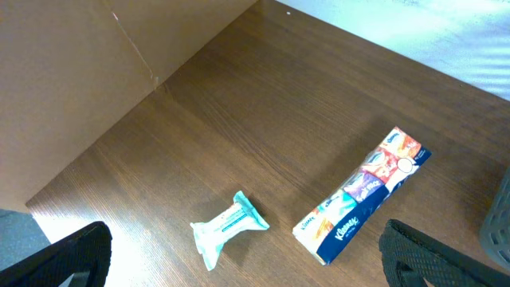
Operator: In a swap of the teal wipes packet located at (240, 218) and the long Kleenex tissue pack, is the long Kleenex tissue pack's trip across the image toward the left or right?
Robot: Left.
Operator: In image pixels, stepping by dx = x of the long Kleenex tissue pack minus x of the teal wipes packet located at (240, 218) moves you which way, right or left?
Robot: Right.
